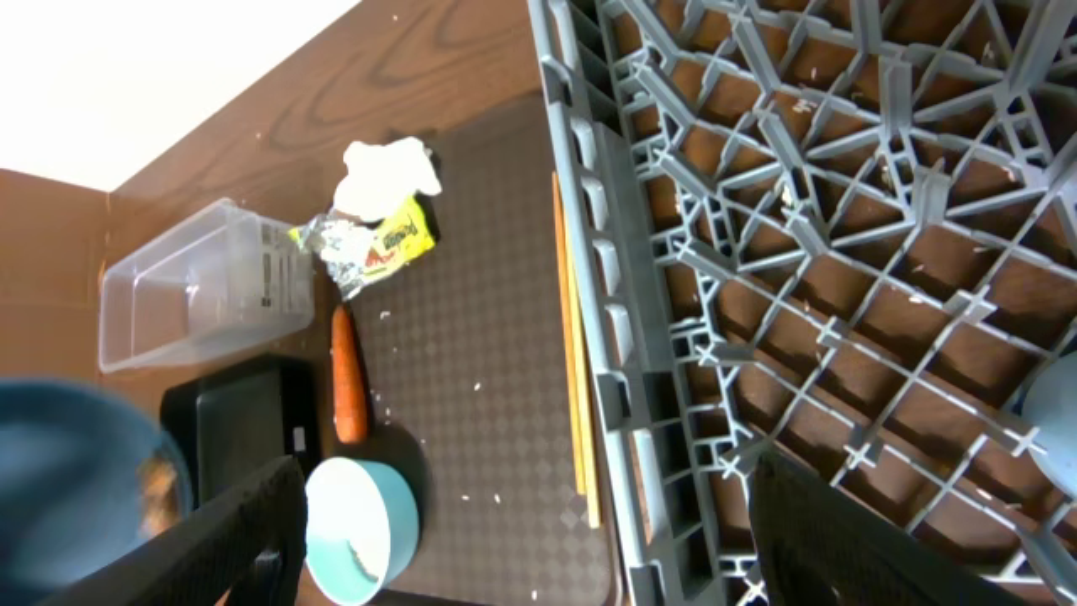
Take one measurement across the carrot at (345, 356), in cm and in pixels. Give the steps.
Actual span ≈ 13.6 cm
Endpoints: (342, 305), (352, 442)
Apparent span = √((352 − 342)² + (442 − 305)²) = 137 px
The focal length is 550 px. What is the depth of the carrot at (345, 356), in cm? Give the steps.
Distance = focal length × actual span / apparent span = 550 × 13.6 / 137 = 54.6 cm
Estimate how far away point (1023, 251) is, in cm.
25.6
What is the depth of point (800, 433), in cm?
31.4
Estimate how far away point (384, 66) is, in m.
0.567
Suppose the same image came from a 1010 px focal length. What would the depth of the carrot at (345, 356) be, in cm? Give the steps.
Distance = focal length × actual span / apparent span = 1010 × 13.6 / 137 = 100.3 cm
